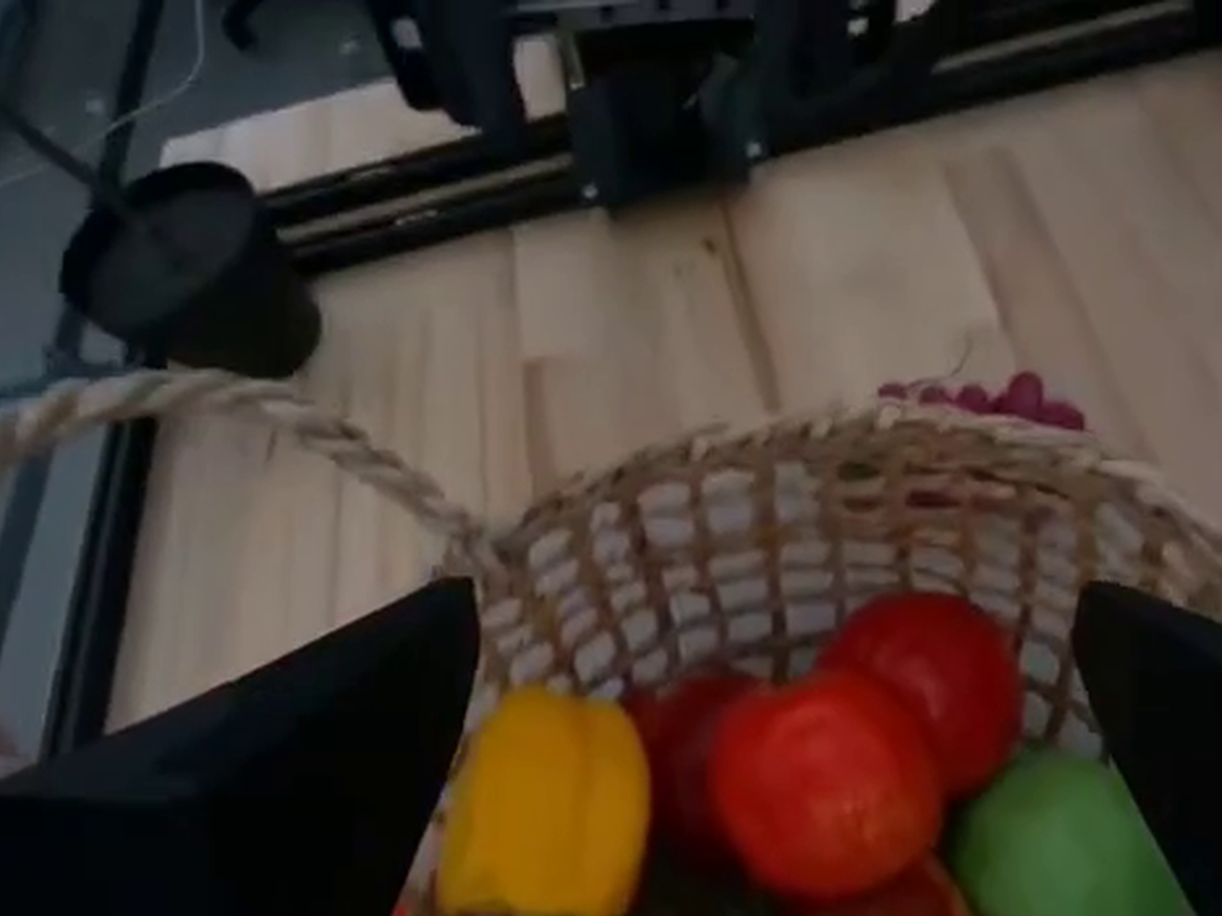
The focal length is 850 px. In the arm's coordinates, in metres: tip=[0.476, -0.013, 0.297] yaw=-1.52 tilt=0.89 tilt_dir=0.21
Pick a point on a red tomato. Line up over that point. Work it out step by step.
Red tomato: at (825, 775)
Where the gripper would land: (861, 816)
Gap right in the image ≈ -0.009 m
Gap up in the image ≈ 0.011 m
Image right, in the arm's axes = (cos(yaw), sin(yaw)) = (cos(-1.52), sin(-1.52)) = (0.051, -0.999)
Image up, in the arm's axes = (-sin(yaw), cos(yaw)) = (0.999, 0.051)
Move = gap right × image right + gap up × image up = -0.009 × (0.051, -0.999) + 0.011 × (0.999, 0.051) = (0.011, 0.010) m
Target = tip + move = (0.476, -0.013) + (0.011, 0.010) = (0.487, -0.003) m
Length of the move = √(0.011² + 0.010²) = 0.015 m
Already lined up (within 0.02 m)? 0.015 < 0.02, so yes
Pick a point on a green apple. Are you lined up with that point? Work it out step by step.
Green apple: at (1058, 864)
Where the gripper would land: (861, 816)
Gap right in the image ≈ 0.062 m
Gap up in the image ≈ -0.011 m
Image right, in the arm's axes = (cos(yaw), sin(yaw)) = (cos(-1.52), sin(-1.52)) = (0.051, -0.999)
Image up, in the arm's axes = (-sin(yaw), cos(yaw)) = (0.999, 0.051)
Move = gap right × image right + gap up × image up = 0.062 × (0.051, -0.999) + (-0.011) × (0.999, 0.051) = (-0.008, -0.062) m
Target = tip + move = (0.476, -0.013) + (-0.008, -0.062) = (0.468, -0.075) m
Length of the move = √((-0.008)² + (-0.062)²) = 0.063 m
Lined up (within 0.02 m)? 0.063 ≥ 0.02, so no
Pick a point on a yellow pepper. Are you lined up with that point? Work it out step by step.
Yellow pepper: at (545, 820)
Where the gripper would land: (861, 816)
Gap right in the image ≈ -0.099 m
Gap up in the image ≈ 0.001 m
Image right, in the arm's axes = (cos(yaw), sin(yaw)) = (cos(-1.52), sin(-1.52)) = (0.051, -0.999)
Image up, in the arm's axes = (-sin(yaw), cos(yaw)) = (0.999, 0.051)
Move = gap right × image right + gap up × image up = -0.099 × (0.051, -0.999) + 0.001 × (0.999, 0.051) = (-0.004, 0.099) m
Target = tip + move = (0.476, -0.013) + (-0.004, 0.099) = (0.472, 0.086) m
Length of the move = √((-0.004)² + 0.099²) = 0.099 m
Lined up (within 0.02 m)? 0.099 ≥ 0.02, so no
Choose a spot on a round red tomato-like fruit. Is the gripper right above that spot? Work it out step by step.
Round red tomato-like fruit: at (673, 715)
Where the gripper would land: (861, 816)
Gap right in the image ≈ -0.071 m
Gap up in the image ≈ 0.046 m
Image right, in the arm's axes = (cos(yaw), sin(yaw)) = (cos(-1.52), sin(-1.52)) = (0.051, -0.999)
Image up, in the arm's axes = (-sin(yaw), cos(yaw)) = (0.999, 0.051)
Move = gap right × image right + gap up × image up = -0.071 × (0.051, -0.999) + 0.046 × (0.999, 0.051) = (0.042, 0.073) m
Target = tip + move = (0.476, -0.013) + (0.042, 0.073) = (0.518, 0.060) m
Length of the move = √(0.042² + 0.073²) = 0.084 m
Lined up (within 0.02 m)? 0.084 ≥ 0.02, so no
